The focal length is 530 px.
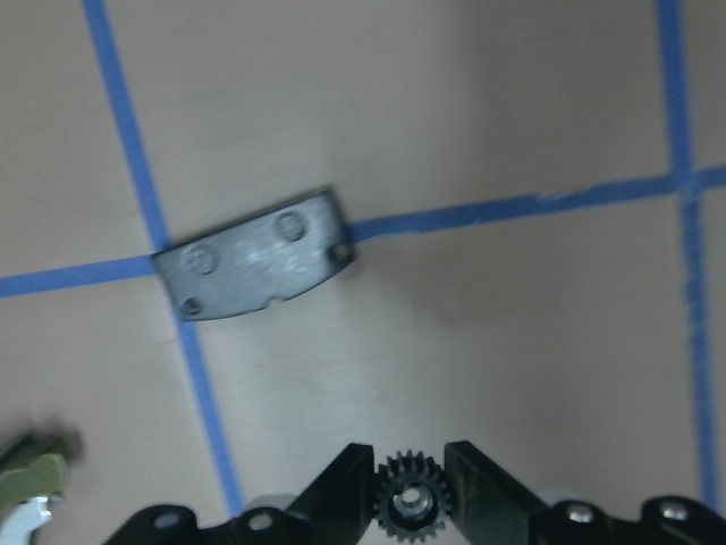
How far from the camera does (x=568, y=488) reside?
0.880ft

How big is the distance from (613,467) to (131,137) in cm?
28.1

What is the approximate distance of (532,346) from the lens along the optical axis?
0.25 meters

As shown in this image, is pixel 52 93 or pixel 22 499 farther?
pixel 22 499

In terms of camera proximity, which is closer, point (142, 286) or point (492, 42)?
point (492, 42)

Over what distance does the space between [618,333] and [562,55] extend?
0.422 feet

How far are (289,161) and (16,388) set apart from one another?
0.18 meters

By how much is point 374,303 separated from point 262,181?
0.08 m

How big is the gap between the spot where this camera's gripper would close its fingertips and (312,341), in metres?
0.11

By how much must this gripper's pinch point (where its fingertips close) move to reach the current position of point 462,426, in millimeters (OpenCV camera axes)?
(36, 18, 103)

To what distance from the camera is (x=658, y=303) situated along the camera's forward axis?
245 millimetres

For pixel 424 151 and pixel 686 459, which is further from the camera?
pixel 686 459

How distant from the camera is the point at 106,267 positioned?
0.25 m

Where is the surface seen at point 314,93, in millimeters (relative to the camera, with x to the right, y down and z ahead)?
(-22, -79, 231)

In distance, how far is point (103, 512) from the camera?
0.28 meters

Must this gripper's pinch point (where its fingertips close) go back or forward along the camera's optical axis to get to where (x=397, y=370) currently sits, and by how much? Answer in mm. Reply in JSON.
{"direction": "forward", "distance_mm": 98}

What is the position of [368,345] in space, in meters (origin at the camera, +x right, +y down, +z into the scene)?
(0.001, 0.035, 0.256)

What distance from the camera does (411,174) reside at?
23.7 cm

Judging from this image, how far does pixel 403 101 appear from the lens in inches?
9.04

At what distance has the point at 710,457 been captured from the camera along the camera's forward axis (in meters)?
0.26

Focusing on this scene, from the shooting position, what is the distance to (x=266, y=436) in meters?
0.27

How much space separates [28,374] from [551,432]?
26.6cm

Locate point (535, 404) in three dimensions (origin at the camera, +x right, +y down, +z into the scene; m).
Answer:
(0.083, 0.064, 0.259)

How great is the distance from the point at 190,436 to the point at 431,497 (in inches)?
7.29

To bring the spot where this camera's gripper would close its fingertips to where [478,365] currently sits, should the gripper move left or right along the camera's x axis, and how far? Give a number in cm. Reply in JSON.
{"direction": "right", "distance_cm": 4.2}
